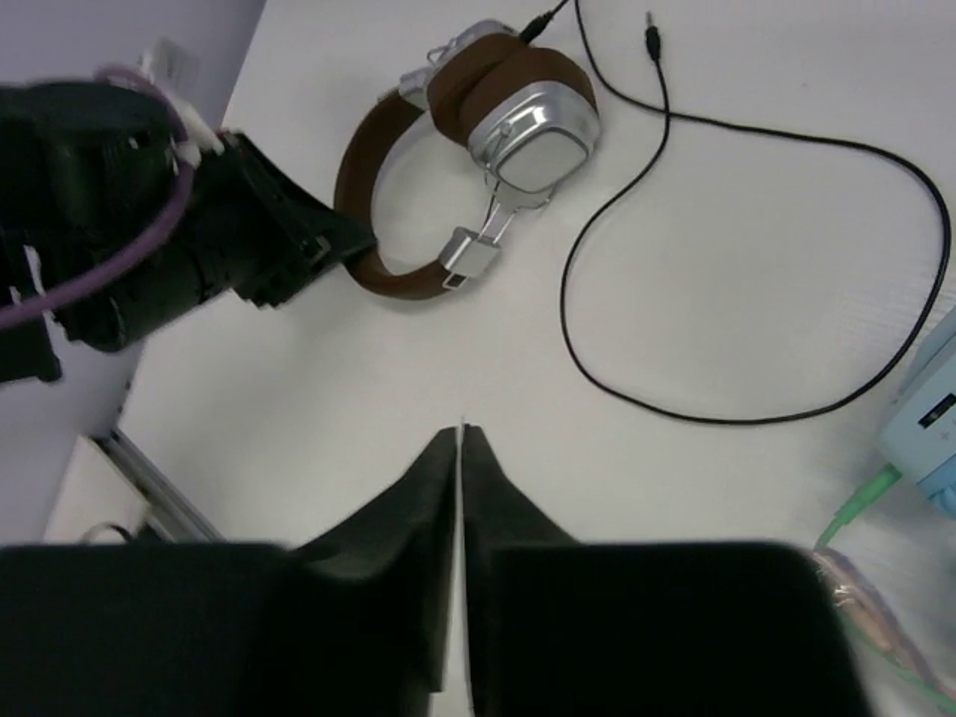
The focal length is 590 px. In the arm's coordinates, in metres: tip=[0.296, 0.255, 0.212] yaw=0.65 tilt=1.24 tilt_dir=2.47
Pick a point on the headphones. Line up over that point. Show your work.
Headphones: pixel (513, 100)
Spot straight below the gripper: (684, 485)
Gap right in the image: about -0.042 m
Gap up in the image: about 0.191 m
Image right, in the arm's axes = (cos(yaw), sin(yaw)) = (cos(0.65), sin(0.65)) = (0.796, 0.605)
Image up, in the arm's axes = (-sin(yaw), cos(yaw)) = (-0.605, 0.796)
Move = gap right * image right + gap up * image up = -0.042 * (0.796, 0.605) + 0.191 * (-0.605, 0.796) = (-0.149, 0.127) m
New position = tip + move = (0.296, 0.255) + (-0.149, 0.127) = (0.147, 0.382) m
Length of the move = sqrt((-0.149)^2 + 0.127^2) = 0.196 m
Lined up already (within 0.02 m)? 0.196 >= 0.02, so no
